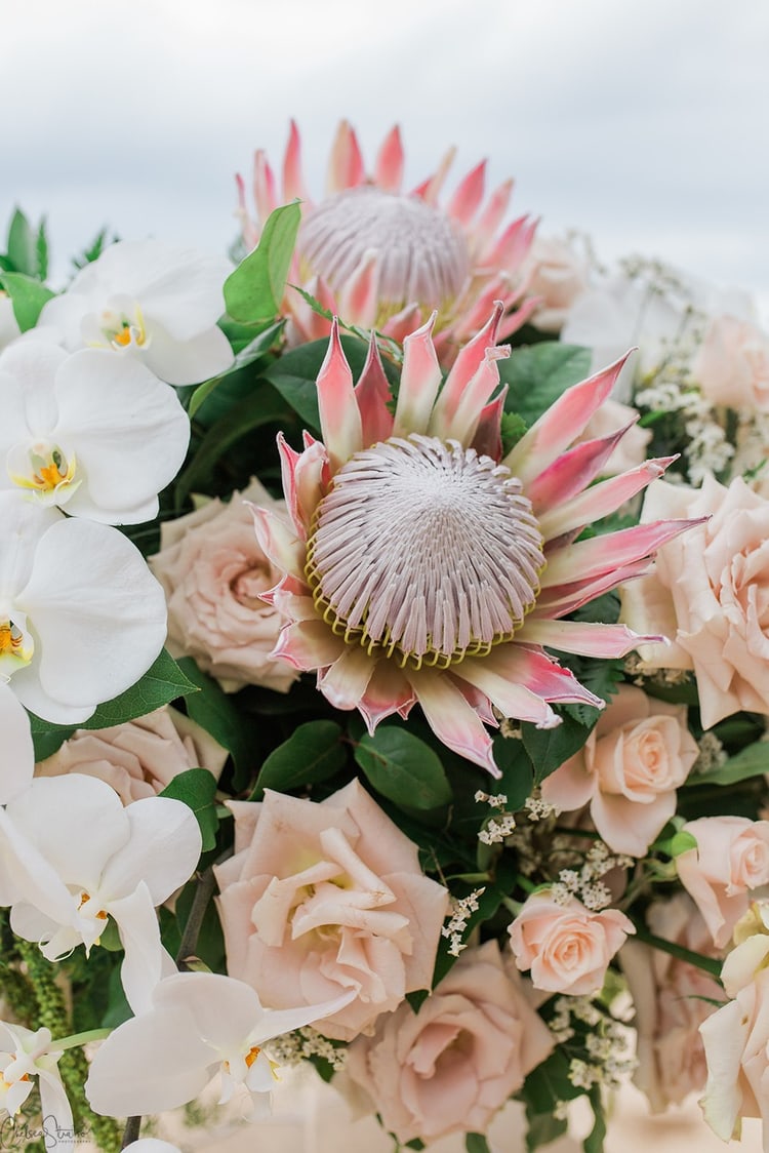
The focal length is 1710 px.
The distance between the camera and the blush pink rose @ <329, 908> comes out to sixty-three centimetres.
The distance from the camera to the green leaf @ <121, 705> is sixty-one centimetres.
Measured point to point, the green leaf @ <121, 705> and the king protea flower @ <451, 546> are thirteen centimetres apart.
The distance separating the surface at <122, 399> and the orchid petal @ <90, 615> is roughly nine centimetres.
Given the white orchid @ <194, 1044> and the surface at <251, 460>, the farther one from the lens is the surface at <251, 460>.
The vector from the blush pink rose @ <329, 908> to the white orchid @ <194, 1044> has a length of seven centimetres.
